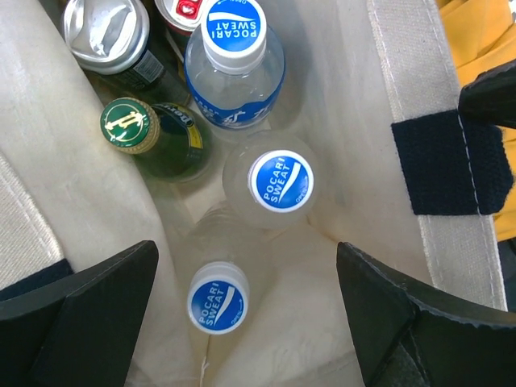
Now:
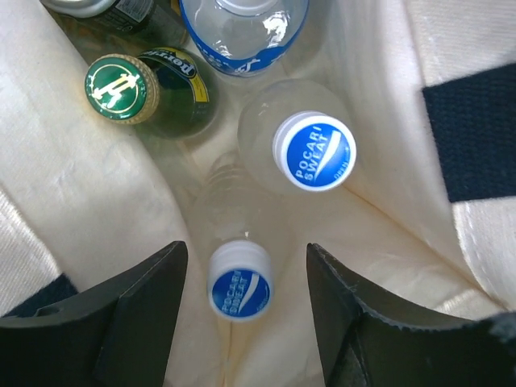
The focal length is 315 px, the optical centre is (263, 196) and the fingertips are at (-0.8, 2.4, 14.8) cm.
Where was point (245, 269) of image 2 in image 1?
[222, 282]
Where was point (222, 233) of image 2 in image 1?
[207, 257]
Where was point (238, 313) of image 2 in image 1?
[213, 325]
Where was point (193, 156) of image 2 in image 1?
[185, 203]
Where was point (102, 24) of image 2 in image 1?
[120, 81]
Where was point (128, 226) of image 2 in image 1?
[124, 232]
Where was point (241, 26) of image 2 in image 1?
[231, 83]
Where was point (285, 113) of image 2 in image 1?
[261, 153]
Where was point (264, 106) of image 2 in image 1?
[245, 149]
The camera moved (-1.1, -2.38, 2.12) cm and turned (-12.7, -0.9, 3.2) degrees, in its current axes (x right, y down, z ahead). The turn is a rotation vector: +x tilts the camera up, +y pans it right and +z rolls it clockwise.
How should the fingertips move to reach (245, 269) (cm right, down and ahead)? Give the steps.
Match in image 1: (222, 282)
Lens distortion: small
Without the rotation = (222, 282) rotated by (12.7, 0.9, -3.2) degrees = (231, 212)
Shift in y = 212 - 269 = -57 px
Pixels from centre = 212 - 196 = 16 px
Depth = (focal length * move down - pixels from centre * move ahead) / shift = (315 * (-2.38) - 16 * 2.12) / (-57) = (-749.7 - 33.92) / (-57) = -783.62 / (-57) = 13.7 cm
Right of the camera = (x - centre x) * depth / focal length = (245 - 263) * 13.7 / 315 = -0.8 cm
Down from the camera = (y - centre y) * depth / focal length = (269 - 196) * 13.7 / 315 = 3.2 cm
From the fingertips = (right, down, depth) - fingertips = (-0.8, 3.2, 13.7) - (-0.8, 2.4, 14.8) = (0.0, 0.8, -1.1) cm
If I closed now, would that point be between the fingertips? yes
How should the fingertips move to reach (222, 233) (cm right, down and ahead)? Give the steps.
Match in image 1: (207, 257)
Lens distortion: small
Without the rotation = (207, 257) rotated by (12.7, 0.9, -3.2) degrees = (215, 189)
Shift in y = 189 - 233 = -44 px
Pixels from centre = 189 - 196 = -7 px
Depth = (focal length * move down - pixels from centre * move ahead) / shift = (315 * (-2.38) - (-7) * 2.12) / (-44) = (-749.7 - (-14.84)) / (-44) = -734.86 / (-44) = 16.7 cm
Right of the camera = (x - centre x) * depth / focal length = (222 - 263) * 16.7 / 315 = -2.2 cm
Down from the camera = (y - centre y) * depth / focal length = (233 - 196) * 16.7 / 315 = 2.0 cm
From the fingertips = (right, down, depth) - fingertips = (-2.2, 2.0, 16.7) - (-0.8, 2.4, 14.8) = (-1.4, -0.4, 1.9) cm
If I closed now, would that point be between the fingertips? no
